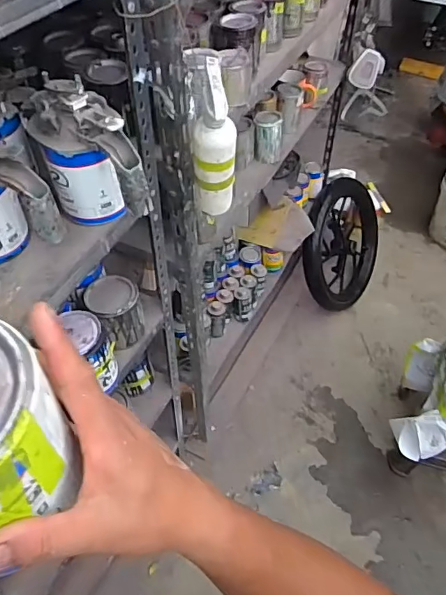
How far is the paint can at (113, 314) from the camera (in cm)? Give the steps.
Edges: (97, 279), (141, 338)
Real size: about 14.1 cm
Size in pixels = sqrt((141 - 97)^2 + (338 - 279)^2) = 74 px
Focal length: about 480 px
Depth = focal length * real size / size in pixels = 480 * 14.1 / 74 = 91.5 cm
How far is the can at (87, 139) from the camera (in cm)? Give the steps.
Edges: (43, 72), (111, 221)
Real size: about 21.9 cm
Size in pixels = sqrt((111 - 43)^2 + (221 - 72)^2) = 164 px
Depth = focal length * real size / size in pixels = 480 * 21.9 / 164 = 64.1 cm
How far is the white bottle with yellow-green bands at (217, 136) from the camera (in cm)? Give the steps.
Edges: (214, 55), (214, 216)
Real size: about 24.3 cm
Size in pixels = 216 - 55 = 161 px
Depth = focal length * real size / size in pixels = 480 * 24.3 / 161 = 72.4 cm
